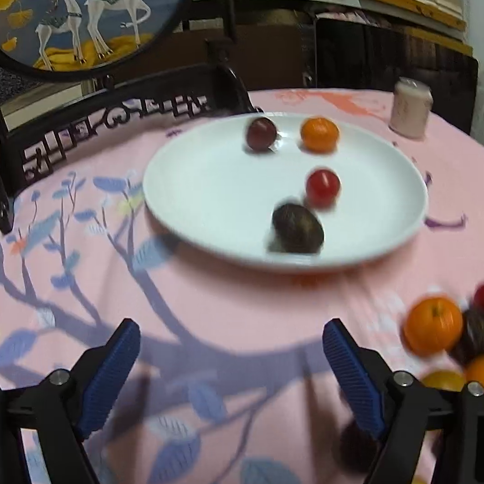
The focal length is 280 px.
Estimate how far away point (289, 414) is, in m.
0.12
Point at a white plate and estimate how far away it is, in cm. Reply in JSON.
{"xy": [216, 194], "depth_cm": 25.5}
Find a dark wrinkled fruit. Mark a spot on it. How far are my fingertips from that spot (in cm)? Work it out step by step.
Where the fingertips would meet: pixel (229, 319), depth: about 13.1 cm
Dark wrinkled fruit: pixel (299, 231), depth: about 17.2 cm
Forward = object depth - fingertip depth = 17.2 - 13.1 = 4.1 cm
Right of the fingertips: about 4.4 cm
Down from the fingertips: about -4.4 cm
Total distance = sqrt(forward^2 + right^2 + down^2) = sqrt(4.1^2 + 4.4^2 + (-4.4)^2) = 7.5 cm
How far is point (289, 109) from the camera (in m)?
0.43
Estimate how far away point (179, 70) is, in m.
0.34
